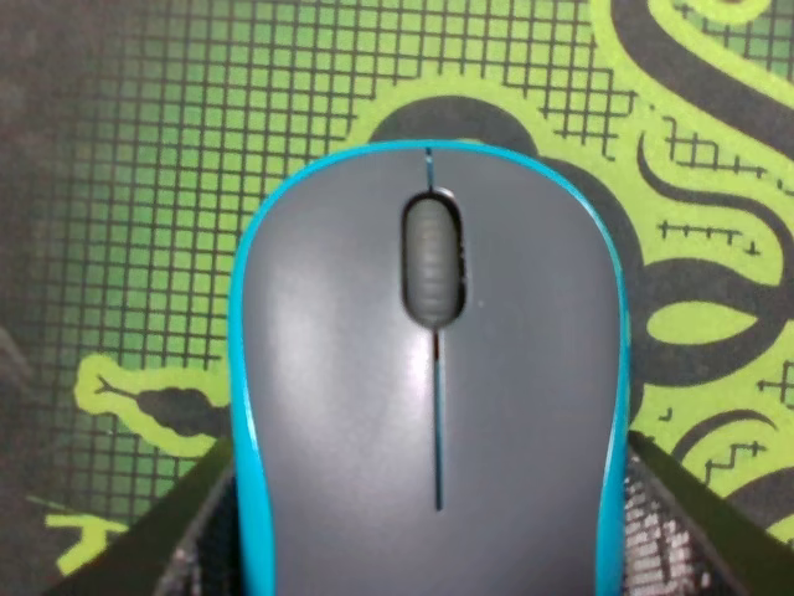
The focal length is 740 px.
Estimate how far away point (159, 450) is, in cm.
12.8
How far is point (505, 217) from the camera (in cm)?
10.3
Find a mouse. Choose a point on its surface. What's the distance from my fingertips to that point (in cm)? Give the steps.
Where the fingertips would meet: pixel (423, 493), depth ≈ 12.0 cm
Mouse: pixel (428, 309), depth ≈ 9.8 cm
Forward = object depth − fingertip depth = 9.8 − 12.0 = -2.2 cm
Right of the fingertips ≈ 0.0 cm
Down from the fingertips ≈ -3.0 cm
Distance = √(forward² + right² + down²) = √((-2.2)² + 0.0² + (-3.0)²) = 3.7 cm
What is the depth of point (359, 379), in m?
0.096
